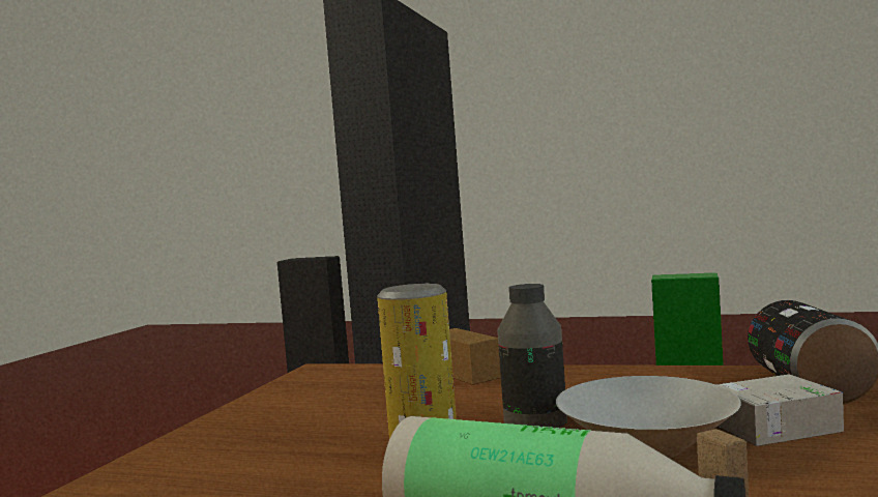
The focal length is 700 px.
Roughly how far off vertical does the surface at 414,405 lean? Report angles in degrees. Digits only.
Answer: 0
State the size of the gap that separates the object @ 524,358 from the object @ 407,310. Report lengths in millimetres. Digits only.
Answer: 62
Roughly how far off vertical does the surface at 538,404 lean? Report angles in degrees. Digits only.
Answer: 0
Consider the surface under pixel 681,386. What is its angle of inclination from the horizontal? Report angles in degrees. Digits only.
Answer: 42
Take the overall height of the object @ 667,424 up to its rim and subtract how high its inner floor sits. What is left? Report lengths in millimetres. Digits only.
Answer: 33
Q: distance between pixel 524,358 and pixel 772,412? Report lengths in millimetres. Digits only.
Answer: 189
